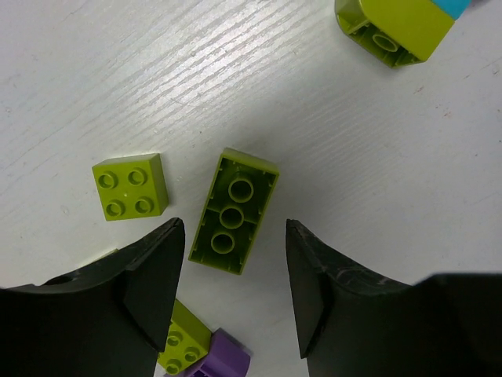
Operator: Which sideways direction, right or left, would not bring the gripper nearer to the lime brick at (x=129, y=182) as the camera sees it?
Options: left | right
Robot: right
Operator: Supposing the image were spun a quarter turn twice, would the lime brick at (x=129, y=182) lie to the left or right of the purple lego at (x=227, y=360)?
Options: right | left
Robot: right
